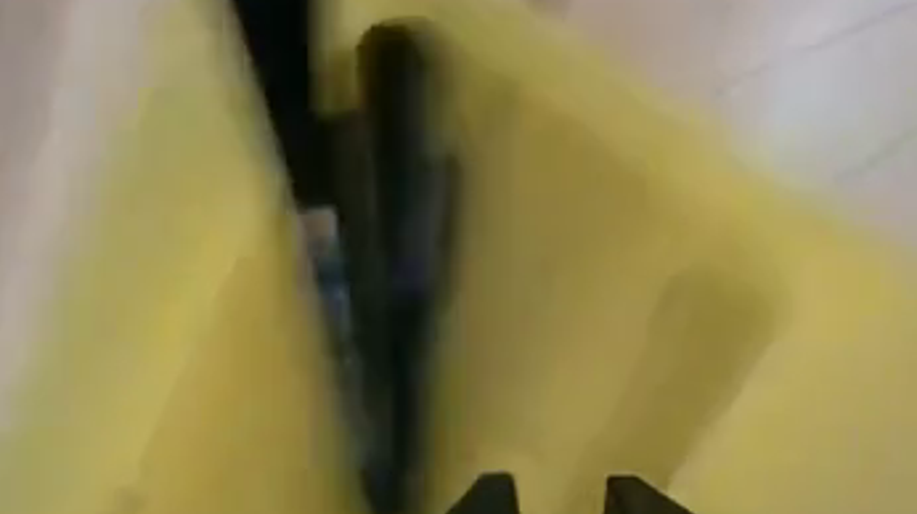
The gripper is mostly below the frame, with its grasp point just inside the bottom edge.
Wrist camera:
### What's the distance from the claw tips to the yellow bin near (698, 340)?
8.8 cm

